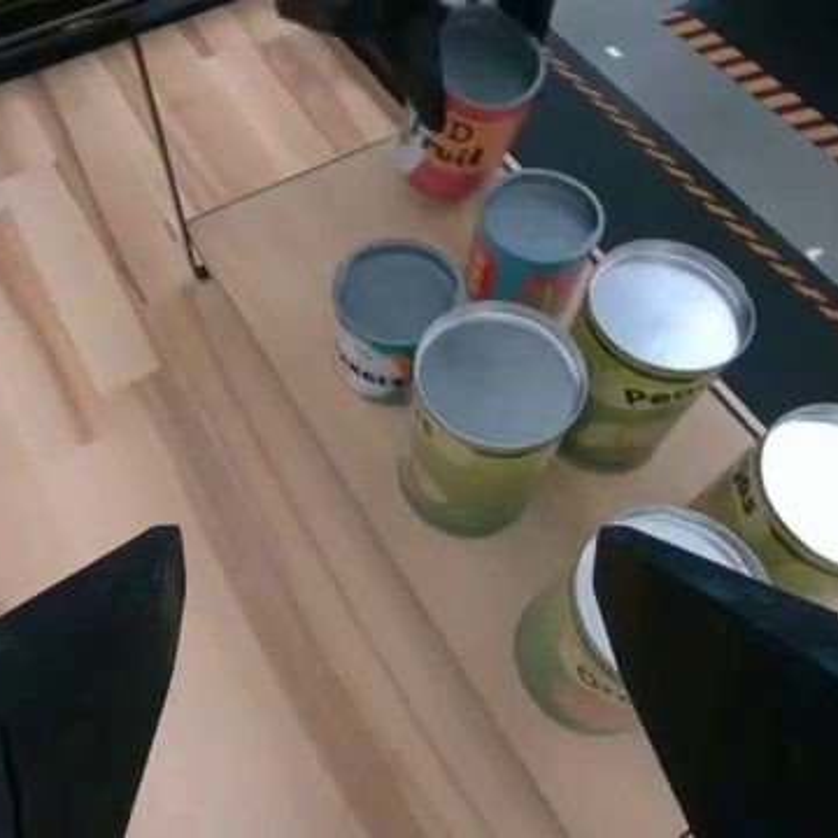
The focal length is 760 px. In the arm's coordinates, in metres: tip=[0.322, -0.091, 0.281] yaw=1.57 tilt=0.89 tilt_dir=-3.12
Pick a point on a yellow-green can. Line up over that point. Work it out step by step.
Yellow-green can: at (834, 499)
Spot straight below the gripper: (369, 776)
Error right in the picture ≈ 0.171 m
Error up in the picture ≈ 0.078 m
Picture right, in the arm's axes = (cos(yaw), sin(yaw)) = (cos(1.57), sin(1.57)) = (0.001, 1.000)
Picture up, in the arm's axes = (-sin(yaw), cos(yaw)) = (-1.000, 0.001)
Move = error right × picture right + error up × picture up = 0.171 × (0.001, 1.000) + 0.078 × (-1.000, 0.001) = (-0.078, 0.171) m
Target = tip + move = (0.322, -0.091) + (-0.078, 0.171) = (0.244, 0.080) m
Distance to move = √((-0.078)² + 0.171²) = 0.188 m
Already lined up (within 0.02 m)? 0.188 ≥ 0.02, so no
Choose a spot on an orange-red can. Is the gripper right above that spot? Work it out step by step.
Orange-red can: at (492, 66)
Spot straight below the gripper: (369, 776)
Error right in the picture ≈ 0.069 m
Error up in the picture ≈ 0.317 m
Picture right, in the arm's axes = (cos(yaw), sin(yaw)) = (cos(1.57), sin(1.57)) = (0.001, 1.000)
Picture up, in the arm's axes = (-sin(yaw), cos(yaw)) = (-1.000, 0.001)
Move = error right × picture right + error up × picture up = 0.069 × (0.001, 1.000) + 0.317 × (-1.000, 0.001) = (-0.317, 0.069) m
Target = tip + move = (0.322, -0.091) + (-0.317, 0.069) = (0.005, -0.022) m
Distance to move = √((-0.317)² + 0.069²) = 0.324 m
Lined up (within 0.02 m)? 0.324 ≥ 0.02, so no
